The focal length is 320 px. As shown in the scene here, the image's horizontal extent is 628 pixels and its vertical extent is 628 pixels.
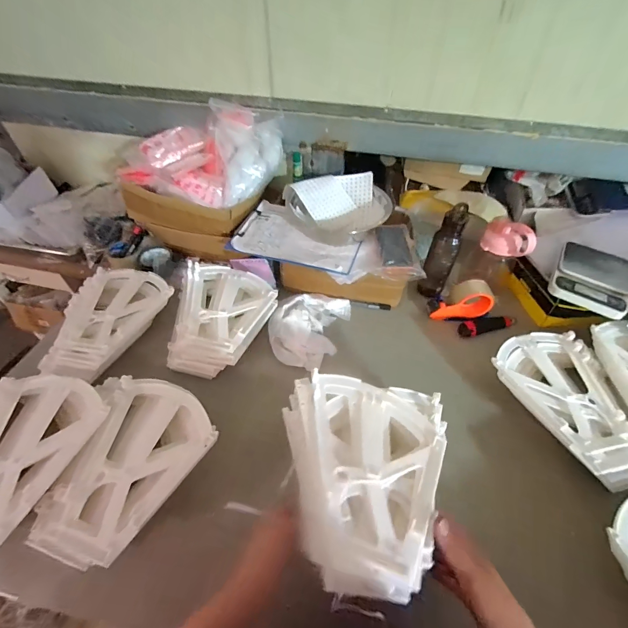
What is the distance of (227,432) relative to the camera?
653mm

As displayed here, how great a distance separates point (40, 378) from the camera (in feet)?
2.05

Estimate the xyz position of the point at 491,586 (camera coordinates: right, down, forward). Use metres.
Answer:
(0.193, 0.297, 0.353)

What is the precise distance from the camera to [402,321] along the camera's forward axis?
2.633 feet

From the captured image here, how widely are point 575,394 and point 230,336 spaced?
66.4 centimetres

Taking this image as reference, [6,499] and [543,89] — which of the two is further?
[543,89]

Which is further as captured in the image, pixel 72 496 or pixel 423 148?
pixel 423 148

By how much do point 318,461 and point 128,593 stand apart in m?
0.36

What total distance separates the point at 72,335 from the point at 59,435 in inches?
8.39

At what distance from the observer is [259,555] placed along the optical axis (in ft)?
1.30

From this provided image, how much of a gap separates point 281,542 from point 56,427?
0.44m

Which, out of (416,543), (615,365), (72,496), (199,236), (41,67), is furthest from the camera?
(41,67)

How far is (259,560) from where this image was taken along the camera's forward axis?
1.285 ft

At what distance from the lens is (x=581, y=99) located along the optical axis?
0.69 m

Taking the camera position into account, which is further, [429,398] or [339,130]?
[339,130]

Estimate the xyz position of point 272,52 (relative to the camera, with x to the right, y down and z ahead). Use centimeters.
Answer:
(-9.7, -60.9, 75.3)

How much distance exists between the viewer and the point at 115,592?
470 mm

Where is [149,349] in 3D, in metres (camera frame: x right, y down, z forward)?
(-0.382, 0.082, 0.750)

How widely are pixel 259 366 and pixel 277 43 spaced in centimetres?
73.7

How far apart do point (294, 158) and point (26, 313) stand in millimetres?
1126

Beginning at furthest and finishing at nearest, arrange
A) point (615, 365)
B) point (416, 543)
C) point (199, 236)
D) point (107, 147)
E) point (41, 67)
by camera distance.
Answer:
point (107, 147) → point (41, 67) → point (199, 236) → point (615, 365) → point (416, 543)

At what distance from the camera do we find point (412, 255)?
75.3cm

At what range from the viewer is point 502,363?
2.071 ft
